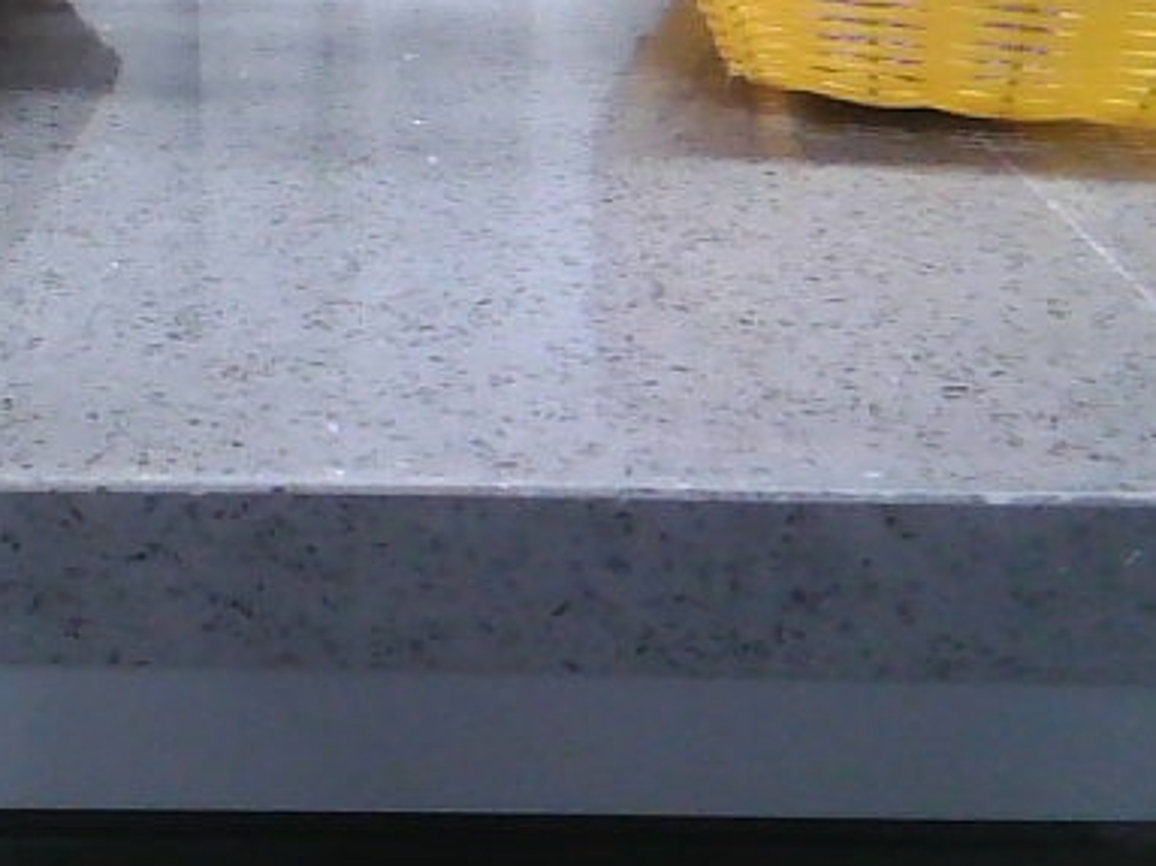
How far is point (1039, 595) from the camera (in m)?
0.255
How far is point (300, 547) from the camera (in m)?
0.255
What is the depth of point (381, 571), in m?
0.256
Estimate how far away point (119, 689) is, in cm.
29.1
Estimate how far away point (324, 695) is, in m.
0.291
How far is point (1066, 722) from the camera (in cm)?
29.2
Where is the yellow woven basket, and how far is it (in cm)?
(1079, 4), 35.3 cm
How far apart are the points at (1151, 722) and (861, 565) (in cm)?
8.7
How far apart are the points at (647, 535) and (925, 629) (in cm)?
5.3
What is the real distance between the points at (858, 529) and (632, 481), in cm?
3.9
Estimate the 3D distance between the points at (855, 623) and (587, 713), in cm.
6.0
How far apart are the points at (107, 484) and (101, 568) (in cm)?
1.6
